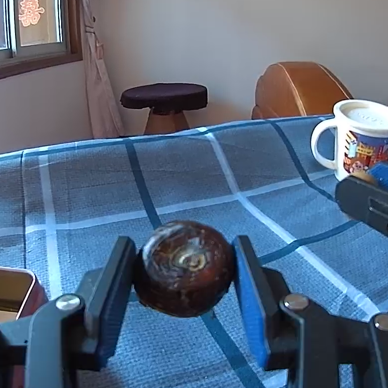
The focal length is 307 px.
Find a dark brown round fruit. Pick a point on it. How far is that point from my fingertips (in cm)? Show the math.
Where the fingertips would meet: at (181, 246), depth ≈ 13.1 cm
Dark brown round fruit: at (185, 282), depth ≈ 10.0 cm
Forward = object depth − fingertip depth = 10.0 − 13.1 = -3.1 cm
Right of the fingertips ≈ 0.1 cm
Down from the fingertips ≈ 0.5 cm
Straight-line distance = √(forward² + right² + down²) = √((-3.1)² + 0.1² + 0.5²) = 3.1 cm
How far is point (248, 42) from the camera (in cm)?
220.9
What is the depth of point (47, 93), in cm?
178.4
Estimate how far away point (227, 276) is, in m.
0.10
